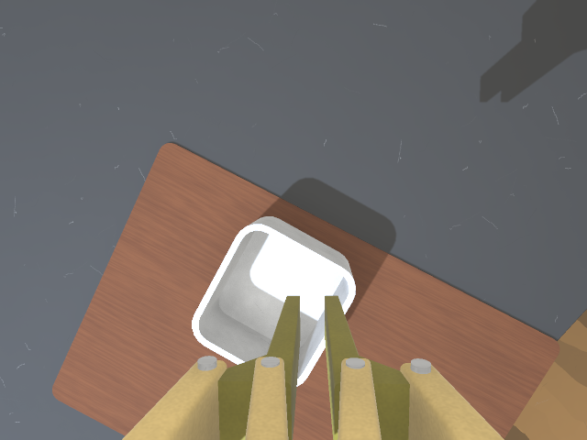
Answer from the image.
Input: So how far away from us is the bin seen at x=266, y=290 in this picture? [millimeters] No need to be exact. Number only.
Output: 379
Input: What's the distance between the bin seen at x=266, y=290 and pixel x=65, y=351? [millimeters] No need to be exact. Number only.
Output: 227
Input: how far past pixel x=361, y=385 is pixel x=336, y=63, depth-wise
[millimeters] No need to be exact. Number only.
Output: 277
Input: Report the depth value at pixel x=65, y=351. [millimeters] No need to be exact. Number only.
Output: 408
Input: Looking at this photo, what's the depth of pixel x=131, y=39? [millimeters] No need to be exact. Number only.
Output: 369
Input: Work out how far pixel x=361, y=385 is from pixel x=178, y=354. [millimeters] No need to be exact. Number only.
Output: 357
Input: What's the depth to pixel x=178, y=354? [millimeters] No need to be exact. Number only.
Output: 396
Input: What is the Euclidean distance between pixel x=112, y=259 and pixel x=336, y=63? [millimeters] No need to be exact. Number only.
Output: 291
